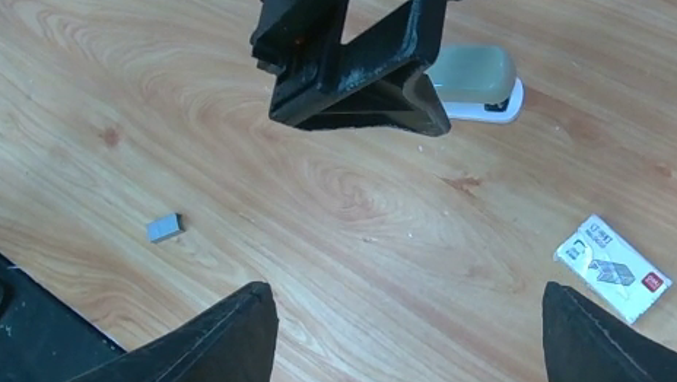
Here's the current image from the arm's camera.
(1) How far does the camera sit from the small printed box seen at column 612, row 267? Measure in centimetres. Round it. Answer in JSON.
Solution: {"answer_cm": 31}
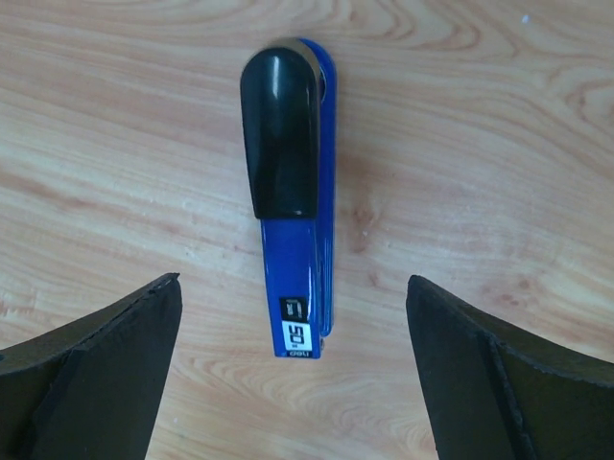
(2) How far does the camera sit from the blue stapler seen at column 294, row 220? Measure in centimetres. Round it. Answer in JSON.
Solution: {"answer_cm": 17}
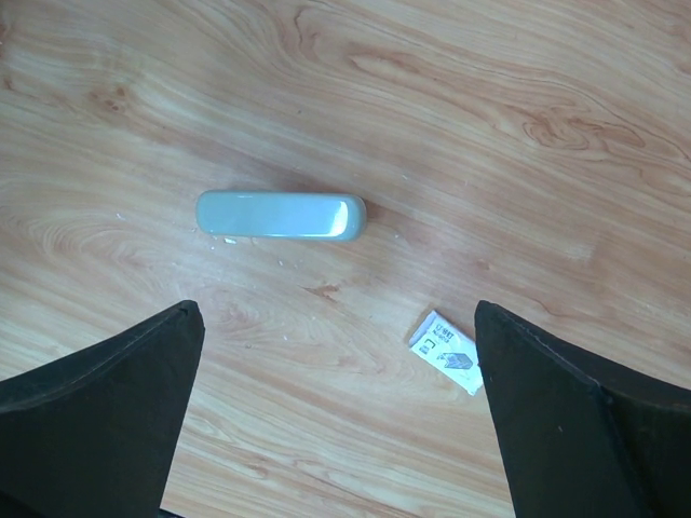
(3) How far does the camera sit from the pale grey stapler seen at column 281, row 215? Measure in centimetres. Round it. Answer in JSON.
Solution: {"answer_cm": 27}
